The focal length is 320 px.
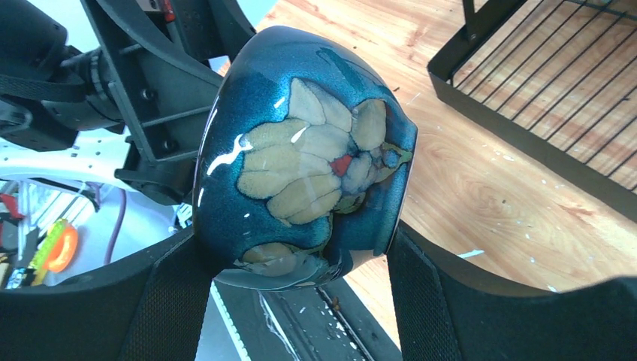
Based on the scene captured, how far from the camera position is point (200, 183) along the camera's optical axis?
0.340 ft

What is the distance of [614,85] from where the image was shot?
300 mm

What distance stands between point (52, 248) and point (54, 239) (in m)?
0.020

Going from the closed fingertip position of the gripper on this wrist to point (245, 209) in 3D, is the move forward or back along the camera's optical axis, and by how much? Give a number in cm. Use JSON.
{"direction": "back", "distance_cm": 4.7}

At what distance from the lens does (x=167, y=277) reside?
93 millimetres

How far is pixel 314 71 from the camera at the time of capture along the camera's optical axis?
0.351 feet

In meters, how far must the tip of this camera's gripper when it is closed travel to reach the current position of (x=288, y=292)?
0.274

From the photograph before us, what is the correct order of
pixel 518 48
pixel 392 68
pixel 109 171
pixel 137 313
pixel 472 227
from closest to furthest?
pixel 137 313 < pixel 472 227 < pixel 518 48 < pixel 109 171 < pixel 392 68

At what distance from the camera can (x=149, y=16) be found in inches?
7.79

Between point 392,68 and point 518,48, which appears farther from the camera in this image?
point 392,68

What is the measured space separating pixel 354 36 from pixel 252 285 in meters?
0.457

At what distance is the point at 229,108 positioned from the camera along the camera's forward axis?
0.332 feet

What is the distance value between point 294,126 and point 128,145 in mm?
371

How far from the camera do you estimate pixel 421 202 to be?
35.2 cm

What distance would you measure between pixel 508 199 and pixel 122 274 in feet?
1.079

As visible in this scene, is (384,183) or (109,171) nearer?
(384,183)

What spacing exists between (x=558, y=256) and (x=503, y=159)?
0.334ft

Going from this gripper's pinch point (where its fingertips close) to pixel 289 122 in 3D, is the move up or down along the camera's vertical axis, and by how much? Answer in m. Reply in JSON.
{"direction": "up", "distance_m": 0.037}

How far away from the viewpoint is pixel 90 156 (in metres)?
0.391

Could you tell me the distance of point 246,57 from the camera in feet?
0.355

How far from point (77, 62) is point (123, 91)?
0.294 feet

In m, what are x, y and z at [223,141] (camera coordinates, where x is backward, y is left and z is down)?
(-0.100, 0.029, -0.012)

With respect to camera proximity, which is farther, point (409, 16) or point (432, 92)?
point (409, 16)

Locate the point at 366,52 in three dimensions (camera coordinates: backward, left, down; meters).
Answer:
(-0.468, -0.074, -0.183)

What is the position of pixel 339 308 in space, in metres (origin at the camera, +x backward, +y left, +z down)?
(-0.361, -0.027, 0.146)

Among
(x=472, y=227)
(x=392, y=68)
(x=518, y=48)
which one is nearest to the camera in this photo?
(x=472, y=227)

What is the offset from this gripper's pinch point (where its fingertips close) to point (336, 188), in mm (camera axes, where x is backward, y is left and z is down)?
(43, -13, -16)
